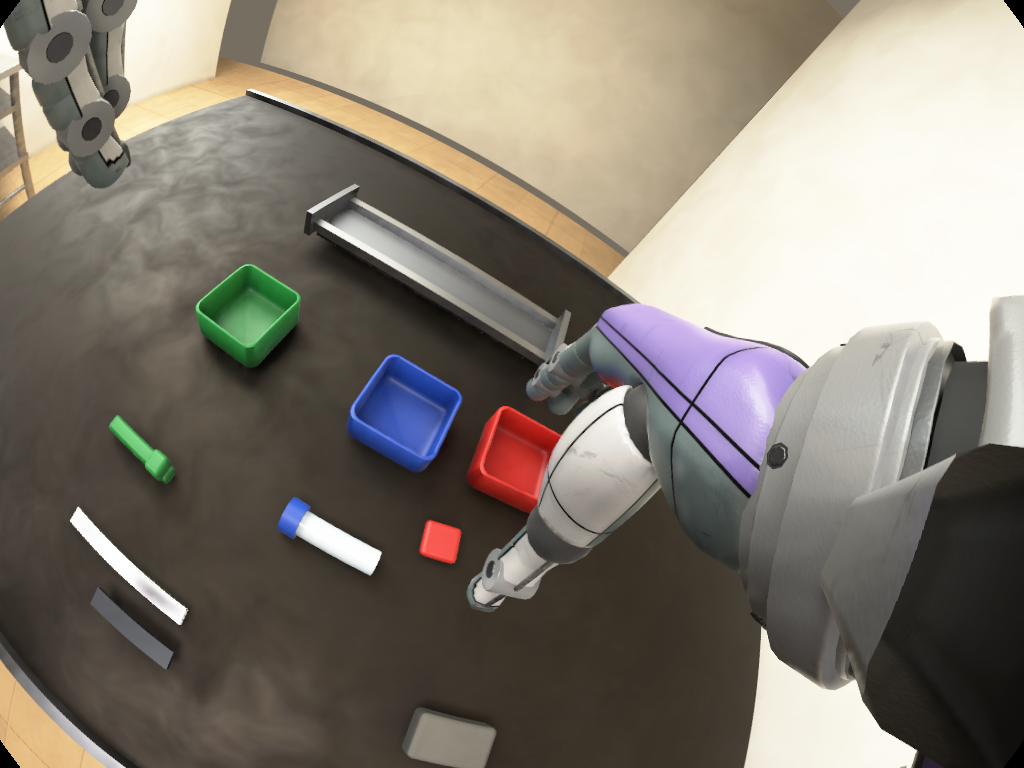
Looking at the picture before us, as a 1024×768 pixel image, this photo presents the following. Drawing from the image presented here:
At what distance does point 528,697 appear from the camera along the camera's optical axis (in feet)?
0.756

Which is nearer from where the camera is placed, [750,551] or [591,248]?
[750,551]

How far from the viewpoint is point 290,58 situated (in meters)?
2.311

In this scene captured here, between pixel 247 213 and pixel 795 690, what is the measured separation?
103.3 centimetres

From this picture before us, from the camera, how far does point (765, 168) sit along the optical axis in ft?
3.929

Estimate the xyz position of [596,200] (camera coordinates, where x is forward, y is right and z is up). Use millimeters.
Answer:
(2916, 727, 1578)

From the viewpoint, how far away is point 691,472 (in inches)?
2.45

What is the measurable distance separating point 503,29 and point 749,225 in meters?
2.512

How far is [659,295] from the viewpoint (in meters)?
1.646

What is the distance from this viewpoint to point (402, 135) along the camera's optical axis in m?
2.463

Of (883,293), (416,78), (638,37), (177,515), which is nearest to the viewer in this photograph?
(177,515)

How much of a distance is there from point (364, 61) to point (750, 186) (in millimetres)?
3335

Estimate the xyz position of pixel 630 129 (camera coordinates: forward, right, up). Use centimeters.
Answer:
(239.3, 93.5, 200.7)

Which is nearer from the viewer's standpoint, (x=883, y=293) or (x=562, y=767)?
(x=562, y=767)

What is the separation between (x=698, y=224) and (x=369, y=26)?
128.19 inches

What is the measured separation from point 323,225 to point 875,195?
1.266 meters

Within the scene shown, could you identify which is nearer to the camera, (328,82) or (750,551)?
(750,551)

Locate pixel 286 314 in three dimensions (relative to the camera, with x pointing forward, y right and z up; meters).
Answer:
(0.275, -0.191, 0.059)

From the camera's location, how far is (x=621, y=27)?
5.906ft

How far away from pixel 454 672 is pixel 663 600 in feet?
0.798

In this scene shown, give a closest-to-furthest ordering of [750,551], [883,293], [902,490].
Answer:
[902,490]
[750,551]
[883,293]

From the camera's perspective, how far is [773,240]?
3.250 feet

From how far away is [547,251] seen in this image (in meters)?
0.605
